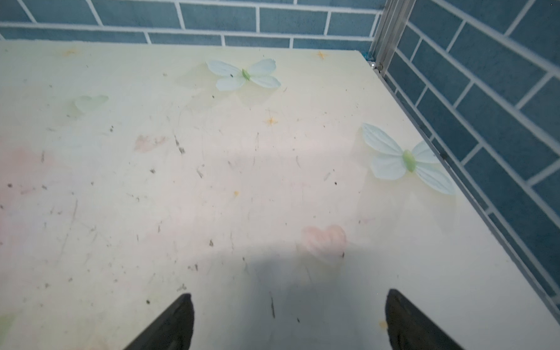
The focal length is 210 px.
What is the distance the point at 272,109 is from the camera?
0.270m

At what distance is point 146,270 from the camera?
0.485 feet

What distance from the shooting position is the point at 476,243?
17.6cm

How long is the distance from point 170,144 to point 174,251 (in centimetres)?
11.2

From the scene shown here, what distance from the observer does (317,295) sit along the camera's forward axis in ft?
0.473

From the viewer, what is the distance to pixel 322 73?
0.332m

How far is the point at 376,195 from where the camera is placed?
7.88 inches

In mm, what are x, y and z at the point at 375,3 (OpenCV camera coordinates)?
(166, -278, 366)

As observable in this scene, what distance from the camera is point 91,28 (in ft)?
1.160

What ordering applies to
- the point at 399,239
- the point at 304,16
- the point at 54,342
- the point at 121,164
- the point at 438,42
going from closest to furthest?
1. the point at 54,342
2. the point at 399,239
3. the point at 121,164
4. the point at 438,42
5. the point at 304,16

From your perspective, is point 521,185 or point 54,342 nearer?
point 54,342

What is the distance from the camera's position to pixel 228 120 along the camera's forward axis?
0.825 ft

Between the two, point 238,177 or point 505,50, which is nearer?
point 238,177

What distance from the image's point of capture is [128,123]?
23.7 cm

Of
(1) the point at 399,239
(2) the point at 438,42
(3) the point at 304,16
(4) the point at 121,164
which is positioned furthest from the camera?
(3) the point at 304,16

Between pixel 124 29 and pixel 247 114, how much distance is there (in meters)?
0.284

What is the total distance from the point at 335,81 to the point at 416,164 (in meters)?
0.168

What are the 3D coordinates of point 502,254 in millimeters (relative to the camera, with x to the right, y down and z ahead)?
(189, 63, 171)

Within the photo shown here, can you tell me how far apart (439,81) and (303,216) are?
296 mm

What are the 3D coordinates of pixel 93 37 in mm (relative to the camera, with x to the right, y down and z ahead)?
(-310, -215, 363)

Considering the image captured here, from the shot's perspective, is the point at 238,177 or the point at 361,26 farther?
the point at 361,26

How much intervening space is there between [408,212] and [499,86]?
0.184 meters

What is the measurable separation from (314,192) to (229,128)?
0.119 m
